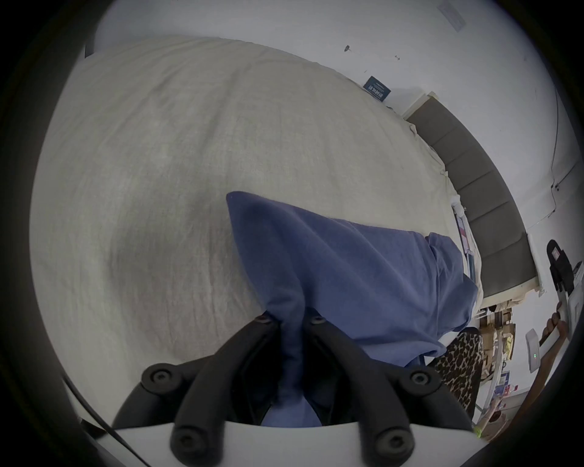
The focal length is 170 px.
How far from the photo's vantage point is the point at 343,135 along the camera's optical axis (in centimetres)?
24.4

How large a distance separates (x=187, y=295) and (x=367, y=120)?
0.488 meters

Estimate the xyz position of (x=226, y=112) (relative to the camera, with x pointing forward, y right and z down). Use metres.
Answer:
(0.154, -0.074, -0.136)

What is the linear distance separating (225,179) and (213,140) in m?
0.047

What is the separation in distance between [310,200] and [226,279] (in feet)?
0.334

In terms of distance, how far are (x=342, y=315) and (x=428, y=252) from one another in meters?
0.222

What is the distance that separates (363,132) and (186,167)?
32.8 centimetres

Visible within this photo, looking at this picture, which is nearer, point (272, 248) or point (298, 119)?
point (272, 248)

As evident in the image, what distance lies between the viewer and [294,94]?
9.40 inches

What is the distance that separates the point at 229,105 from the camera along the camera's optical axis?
0.526 feet

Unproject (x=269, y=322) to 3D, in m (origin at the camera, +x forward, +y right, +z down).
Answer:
(0.083, -0.012, 0.047)

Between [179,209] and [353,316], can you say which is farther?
[353,316]

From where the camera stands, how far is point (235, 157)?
0.138 metres

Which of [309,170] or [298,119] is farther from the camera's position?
[298,119]

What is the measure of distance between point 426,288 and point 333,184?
219 millimetres

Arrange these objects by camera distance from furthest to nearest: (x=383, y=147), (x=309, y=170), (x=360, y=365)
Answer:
1. (x=383, y=147)
2. (x=309, y=170)
3. (x=360, y=365)

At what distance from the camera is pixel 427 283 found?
21.4cm

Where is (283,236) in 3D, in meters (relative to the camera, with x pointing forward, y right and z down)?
(0.122, -0.007, 0.002)

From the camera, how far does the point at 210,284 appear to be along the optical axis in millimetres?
98

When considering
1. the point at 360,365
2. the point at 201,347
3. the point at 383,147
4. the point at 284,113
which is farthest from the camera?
the point at 383,147

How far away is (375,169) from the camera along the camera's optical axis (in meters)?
0.250

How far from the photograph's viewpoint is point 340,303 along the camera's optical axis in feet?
0.435

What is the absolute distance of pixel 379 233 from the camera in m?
0.186
